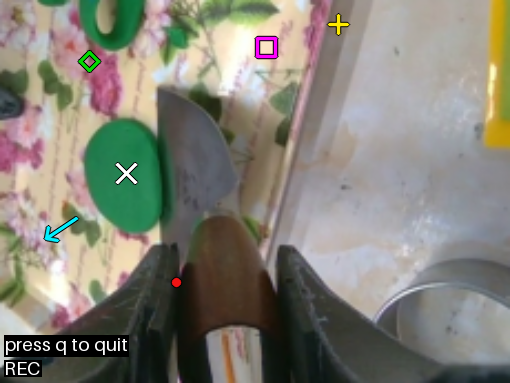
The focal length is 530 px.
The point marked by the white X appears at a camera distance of 11 inches.
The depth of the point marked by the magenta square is 9 inches.
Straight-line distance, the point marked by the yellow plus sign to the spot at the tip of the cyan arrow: 10 inches.
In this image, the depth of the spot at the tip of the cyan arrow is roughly 14 inches.
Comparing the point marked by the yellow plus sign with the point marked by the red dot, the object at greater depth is the point marked by the yellow plus sign.
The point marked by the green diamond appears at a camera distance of 12 inches.
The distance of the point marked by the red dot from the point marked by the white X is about 7 inches.
